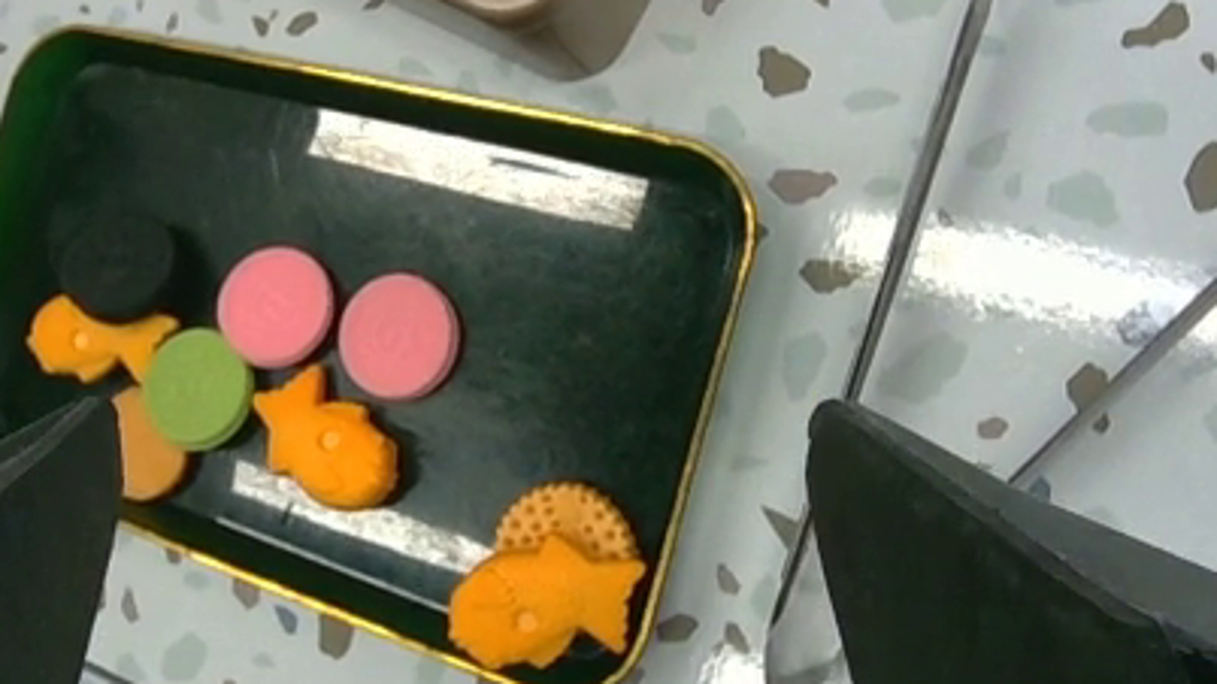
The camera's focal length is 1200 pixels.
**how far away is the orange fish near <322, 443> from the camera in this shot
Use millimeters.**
415 millimeters

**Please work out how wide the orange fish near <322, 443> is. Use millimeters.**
35 millimeters

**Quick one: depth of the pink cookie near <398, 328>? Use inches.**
16.5 inches

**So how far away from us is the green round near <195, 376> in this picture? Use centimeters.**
44.4 centimeters

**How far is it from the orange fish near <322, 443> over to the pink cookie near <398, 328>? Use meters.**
0.048 meters

